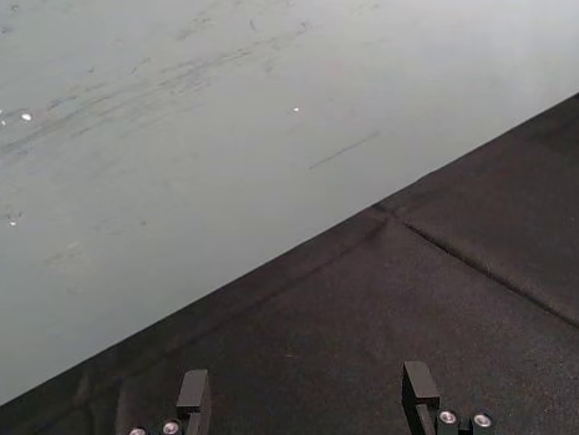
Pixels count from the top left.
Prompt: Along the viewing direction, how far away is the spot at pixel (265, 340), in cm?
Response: 43.7

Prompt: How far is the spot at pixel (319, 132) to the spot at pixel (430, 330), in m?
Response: 0.359

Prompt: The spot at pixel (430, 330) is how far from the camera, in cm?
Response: 36.4

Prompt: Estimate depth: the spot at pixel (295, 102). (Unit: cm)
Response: 63.8

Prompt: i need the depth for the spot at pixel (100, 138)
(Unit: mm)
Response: 591

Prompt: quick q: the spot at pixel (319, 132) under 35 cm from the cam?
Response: No

